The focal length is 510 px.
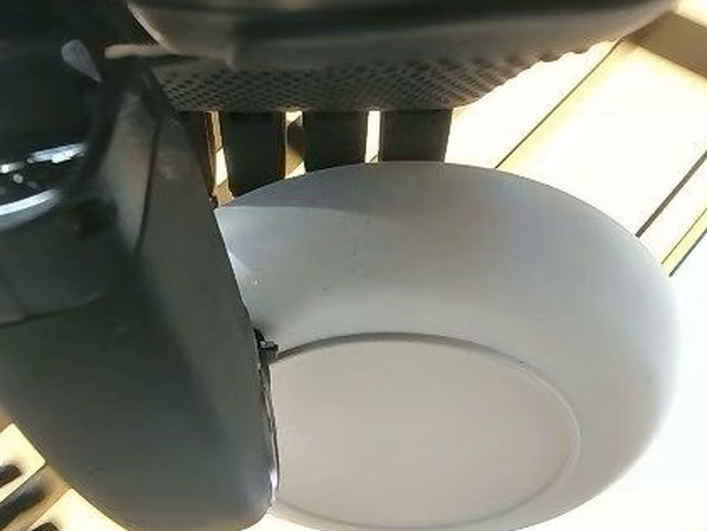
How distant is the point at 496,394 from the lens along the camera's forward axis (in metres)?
0.12

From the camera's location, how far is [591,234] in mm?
111

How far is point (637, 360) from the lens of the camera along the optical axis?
0.389ft

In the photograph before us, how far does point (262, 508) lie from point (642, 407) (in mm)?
92

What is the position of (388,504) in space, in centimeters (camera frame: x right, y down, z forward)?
(1.1, 7.6, 15.7)

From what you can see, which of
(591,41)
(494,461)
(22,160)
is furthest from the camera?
(494,461)

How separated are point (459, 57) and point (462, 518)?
144 mm

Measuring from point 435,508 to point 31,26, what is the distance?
158 millimetres

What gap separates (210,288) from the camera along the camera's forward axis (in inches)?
2.47

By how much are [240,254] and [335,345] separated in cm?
2.7

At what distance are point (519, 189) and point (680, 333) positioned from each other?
0.06m

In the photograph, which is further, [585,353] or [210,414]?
[585,353]

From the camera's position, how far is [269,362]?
0.338 feet

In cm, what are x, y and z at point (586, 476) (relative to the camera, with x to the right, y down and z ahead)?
(6.1, 5.6, 13.7)

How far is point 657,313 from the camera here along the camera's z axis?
0.398ft

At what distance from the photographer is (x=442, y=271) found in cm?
10.2

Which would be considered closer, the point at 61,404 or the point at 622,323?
the point at 61,404

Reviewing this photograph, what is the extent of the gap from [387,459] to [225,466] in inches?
3.04

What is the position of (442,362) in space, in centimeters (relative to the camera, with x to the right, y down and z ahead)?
(1.9, 2.1, 11.2)

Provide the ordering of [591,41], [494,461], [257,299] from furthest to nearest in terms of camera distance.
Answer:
[494,461]
[257,299]
[591,41]

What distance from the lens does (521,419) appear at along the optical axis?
125 mm

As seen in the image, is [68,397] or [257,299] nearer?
[68,397]

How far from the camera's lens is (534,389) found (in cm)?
11.7
